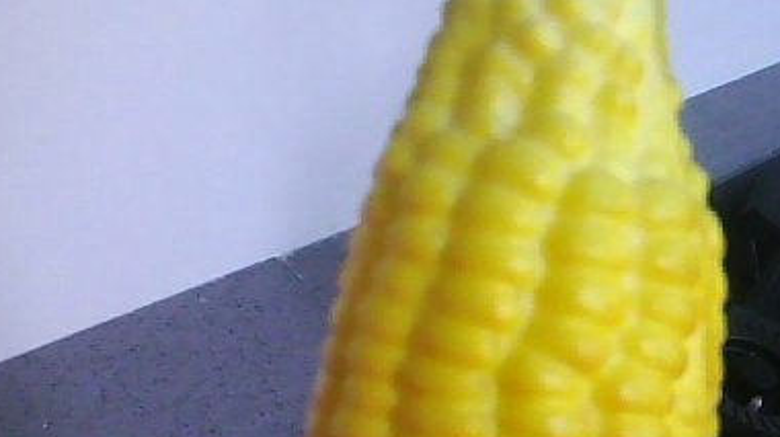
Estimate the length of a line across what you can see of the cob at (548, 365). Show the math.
Physical span ≈ 3.9 cm
Edges: (327, 347), (720, 379)
Span in pixels = sqrt((720 - 327)^2 + (379 - 347)^2) = 394 px
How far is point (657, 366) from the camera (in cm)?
9.2
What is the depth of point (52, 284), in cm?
56.5
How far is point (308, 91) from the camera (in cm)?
59.7
